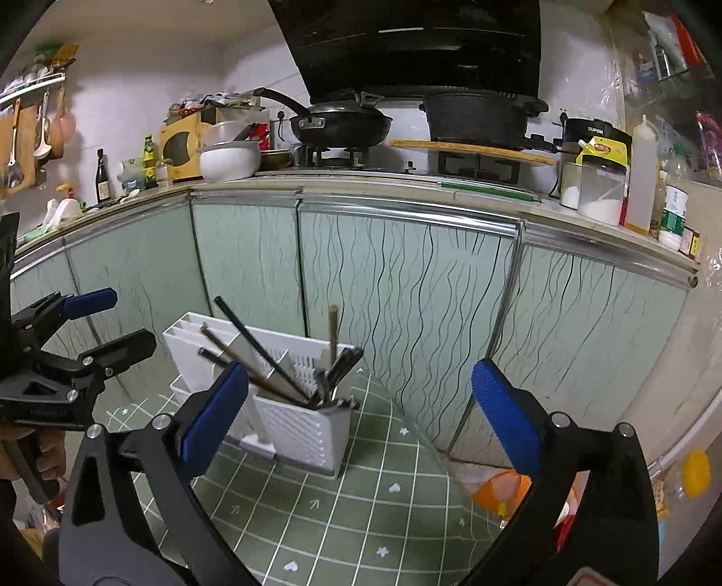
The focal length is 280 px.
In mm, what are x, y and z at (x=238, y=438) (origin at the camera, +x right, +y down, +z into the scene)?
(-166, 208, 316)

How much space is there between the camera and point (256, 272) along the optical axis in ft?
2.38

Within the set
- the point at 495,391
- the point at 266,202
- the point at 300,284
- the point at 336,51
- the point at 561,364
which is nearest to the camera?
the point at 495,391

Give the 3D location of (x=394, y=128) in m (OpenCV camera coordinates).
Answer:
(0.140, -0.613, 0.934)

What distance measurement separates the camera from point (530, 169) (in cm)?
75.2

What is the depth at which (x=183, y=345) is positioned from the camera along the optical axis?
0.29m

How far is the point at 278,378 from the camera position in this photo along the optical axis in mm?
294

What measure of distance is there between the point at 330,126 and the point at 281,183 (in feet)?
0.80

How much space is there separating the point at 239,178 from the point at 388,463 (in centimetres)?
75.3

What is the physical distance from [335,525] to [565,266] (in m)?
0.51

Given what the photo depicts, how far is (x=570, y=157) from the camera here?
522 millimetres

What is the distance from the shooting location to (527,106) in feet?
1.49

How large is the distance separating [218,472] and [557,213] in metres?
0.66

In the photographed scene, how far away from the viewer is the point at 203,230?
0.77m

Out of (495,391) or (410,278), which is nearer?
(495,391)

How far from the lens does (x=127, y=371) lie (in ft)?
2.03

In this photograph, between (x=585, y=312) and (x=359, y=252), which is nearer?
(x=585, y=312)
